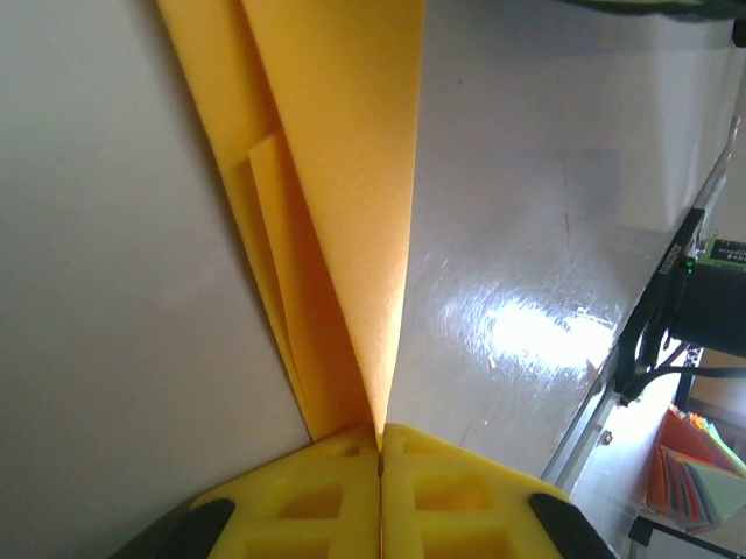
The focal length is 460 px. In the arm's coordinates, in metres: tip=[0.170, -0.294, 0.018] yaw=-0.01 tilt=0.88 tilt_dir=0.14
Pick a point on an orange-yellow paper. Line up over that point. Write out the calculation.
Orange-yellow paper: at (304, 86)
Going straight down, the gripper lands at: (361, 438)
Offset right in the picture ≈ -0.016 m
Offset up in the picture ≈ 0.068 m
Picture right, in the arm's axes = (cos(yaw), sin(yaw)) = (cos(-0.01), sin(-0.01)) = (1.000, -0.010)
Picture up, in the arm's axes = (-sin(yaw), cos(yaw)) = (0.010, 1.000)
Move = offset right × picture right + offset up × picture up = -0.016 × (1.000, -0.010) + 0.068 × (0.010, 1.000) = (-0.015, 0.068) m
Target = tip + move = (0.170, -0.294) + (-0.015, 0.068) = (0.155, -0.226) m
Distance to move = √((-0.015)² + 0.068²) = 0.070 m
Lined up before the move (within 0.02 m)? 0.070 ≥ 0.02, so no
